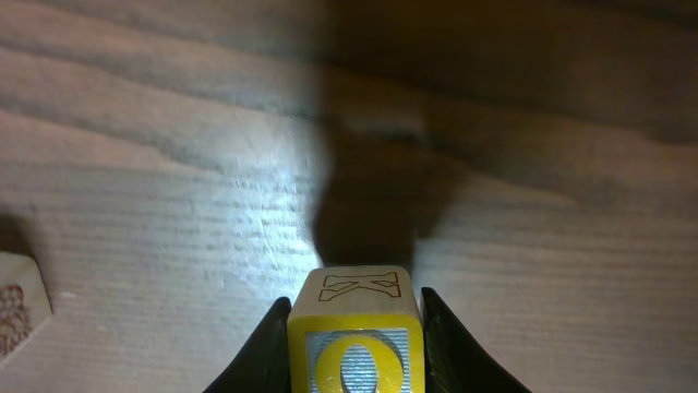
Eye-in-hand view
Say the depth of the spot at pixel x=324, y=280. Reply in plain English. Answer: The camera is 3.8 inches from the spot at pixel x=324, y=280.
which is deeper the spot at pixel x=533, y=313 or the spot at pixel x=231, y=100
Reply in plain English. Answer: Farther: the spot at pixel x=533, y=313
Could you estimate how far the spot at pixel x=351, y=66 is from the camera? Reply in plain English. Answer: Depth: 3.4 inches.
If I'm looking through this camera, how far away is the spot at pixel x=401, y=46? Reply in plain English. Answer: Estimated at 3.3 inches.
